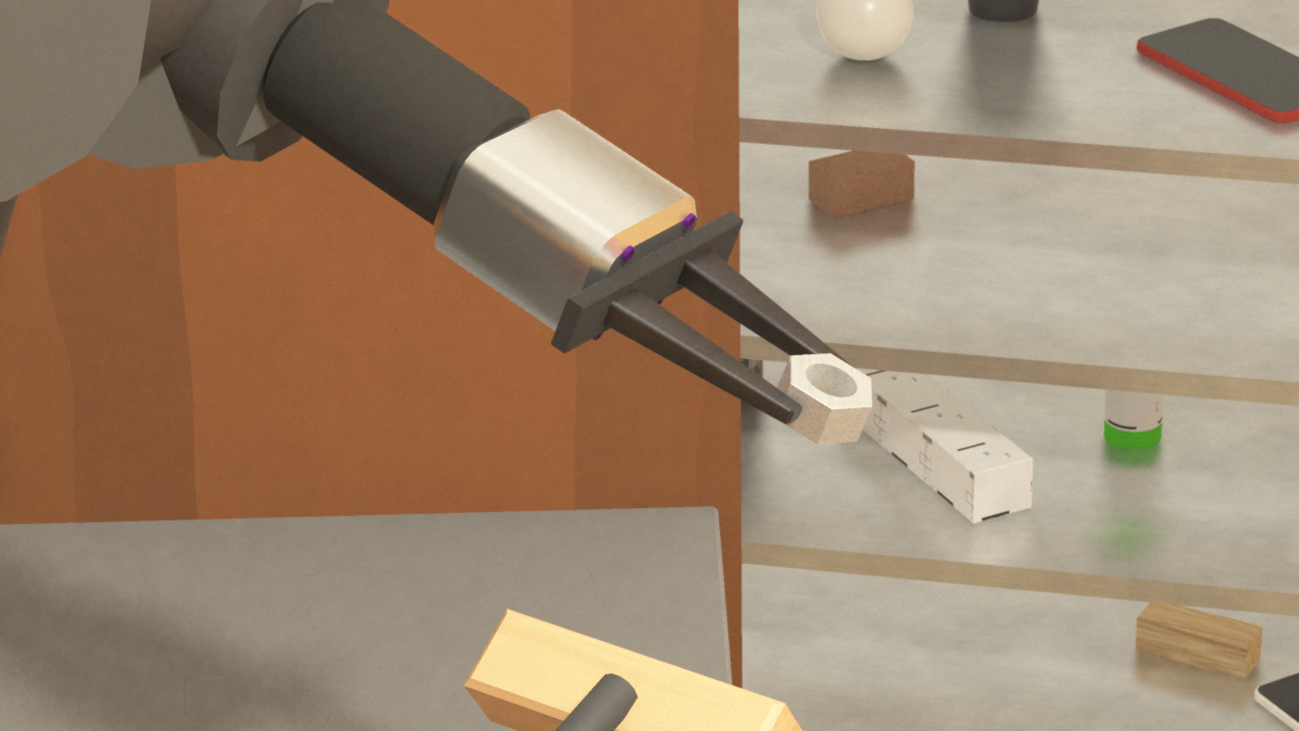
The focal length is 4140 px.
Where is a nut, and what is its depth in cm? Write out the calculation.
Position in the image: (827, 397)
Edge pixels: (780, 380), (866, 417)
Apparent size = √((866 - 780)² + (417 - 380)²) = 94 px
True size ≈ 2.8 cm
Distance = focal length × true size / apparent size = 4140 × 2.8 / 94 = 123.3 cm
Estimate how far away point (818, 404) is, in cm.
122.1
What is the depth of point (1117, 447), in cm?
305.5
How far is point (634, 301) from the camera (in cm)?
123.6
